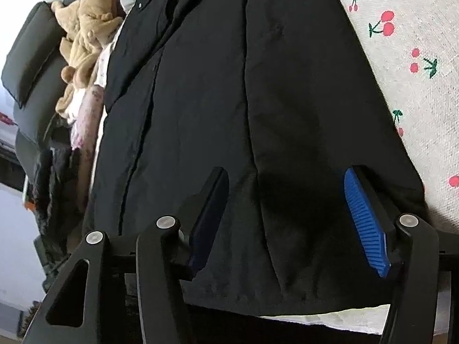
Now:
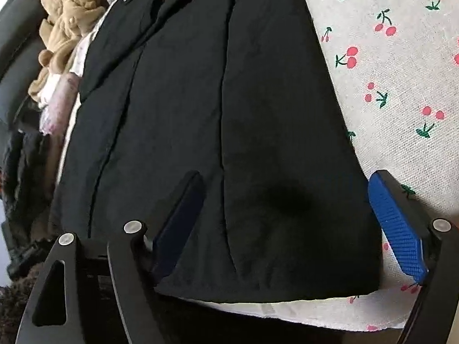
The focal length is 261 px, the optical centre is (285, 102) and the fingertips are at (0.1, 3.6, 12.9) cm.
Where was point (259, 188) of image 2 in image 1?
[296, 188]
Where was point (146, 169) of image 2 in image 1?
[172, 173]
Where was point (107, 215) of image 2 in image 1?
[137, 223]
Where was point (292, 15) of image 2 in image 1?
out of view
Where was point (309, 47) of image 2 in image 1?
[336, 22]
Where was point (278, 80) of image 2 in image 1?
[305, 62]
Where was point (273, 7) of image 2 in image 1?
out of view
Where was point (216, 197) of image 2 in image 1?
[250, 198]
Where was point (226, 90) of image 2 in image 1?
[250, 80]
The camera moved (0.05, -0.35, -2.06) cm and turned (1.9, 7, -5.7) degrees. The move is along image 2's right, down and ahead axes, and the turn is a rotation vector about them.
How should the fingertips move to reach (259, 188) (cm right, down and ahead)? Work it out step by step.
In image 1: (296, 188)
Lens distortion: small
With the camera's turn undone = (296, 188) rotated by (-1.9, -7, 5.7) degrees = (255, 197)
Parallax in y = 197 - 188 = 9 px, too small to triangulate
Depth by eye ≈ 13.3 cm
Right of the camera ≈ -1.4 cm
Down from the camera ≈ 4.6 cm
From the fingertips = (right, down, depth) - fingertips = (-1.4, 4.6, 13.3) - (0.1, 3.6, 12.9) = (-1.5, 1.0, 0.4) cm
Between the fingers? yes
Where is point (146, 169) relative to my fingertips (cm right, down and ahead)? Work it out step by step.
In image 1: (172, 173)
Lens distortion: too large to triangulate
Depth by eye ≈ 21.2 cm
Right of the camera ≈ -13.0 cm
Down from the camera ≈ 6.2 cm
From the fingertips = (right, down, depth) - fingertips = (-13.0, 6.2, 21.2) - (0.1, 3.6, 12.9) = (-13.1, 2.6, 8.3) cm
Between the fingers? no
